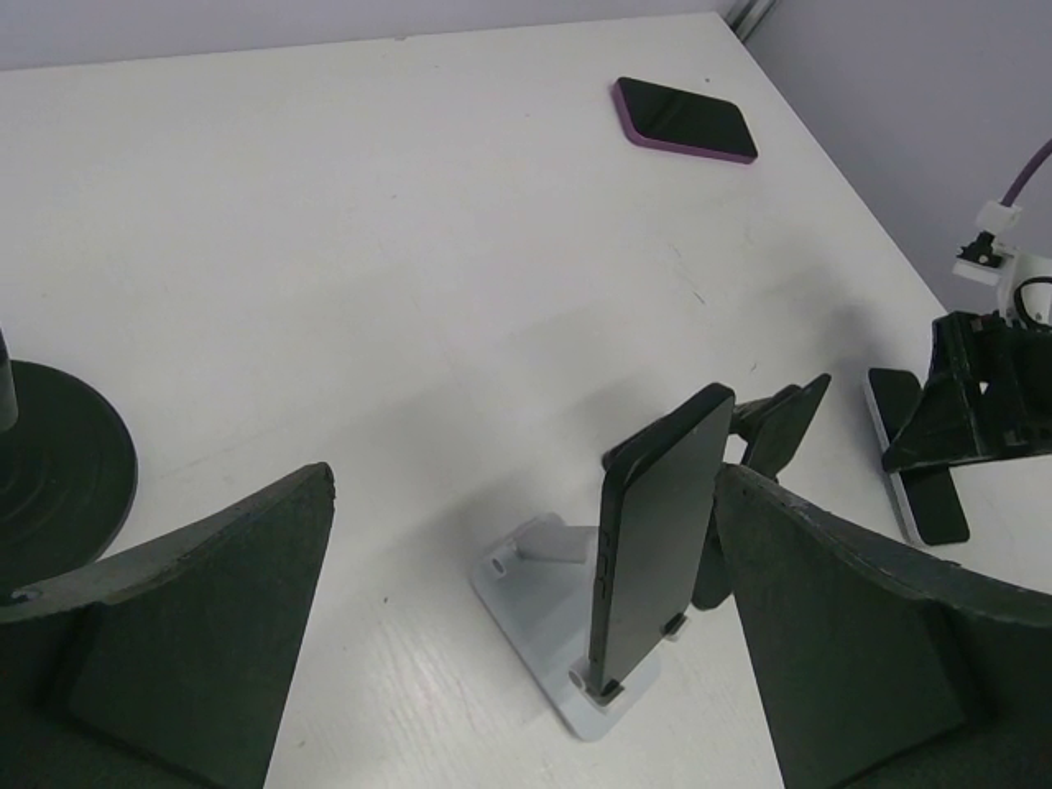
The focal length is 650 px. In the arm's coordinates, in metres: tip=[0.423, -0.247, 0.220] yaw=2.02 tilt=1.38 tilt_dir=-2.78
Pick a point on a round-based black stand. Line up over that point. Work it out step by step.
Round-based black stand: pixel (68, 452)
Where the gripper would land: (363, 615)
Gap right in the image ≈ -0.141 m
Gap up in the image ≈ 0.058 m
Image right, in the arm's axes = (cos(yaw), sin(yaw)) = (cos(2.02), sin(2.02)) = (-0.434, 0.901)
Image up, in the arm's axes = (-sin(yaw), cos(yaw)) = (-0.901, -0.434)
Move = gap right × image right + gap up × image up = -0.141 × (-0.434, 0.901) + 0.058 × (-0.901, -0.434) = (0.009, -0.152) m
Goal = tip + move = (0.423, -0.247) + (0.009, -0.152) = (0.432, -0.399) m
Length of the move = √(0.009² + (-0.152)²) = 0.152 m
Lined up before the move (within 0.02 m)? 0.152 ≥ 0.02, so no
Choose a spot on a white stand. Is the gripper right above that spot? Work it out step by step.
White stand: pixel (535, 579)
Where the gripper would land: (363, 615)
Gap right in the image ≈ 0.088 m
Gap up in the image ≈ 0.024 m
Image right, in the arm's axes = (cos(yaw), sin(yaw)) = (cos(2.02), sin(2.02)) = (-0.434, 0.901)
Image up, in the arm's axes = (-sin(yaw), cos(yaw)) = (-0.901, -0.434)
Move = gap right × image right + gap up × image up = 0.088 × (-0.434, 0.901) + 0.024 × (-0.901, -0.434) = (-0.060, 0.069) m
Goal = tip + move = (0.423, -0.247) + (-0.060, 0.069) = (0.363, -0.178) m
Length of the move = √((-0.060)² + 0.069²) = 0.091 m
Lined up (within 0.02 m)? 0.091 ≥ 0.02, so no
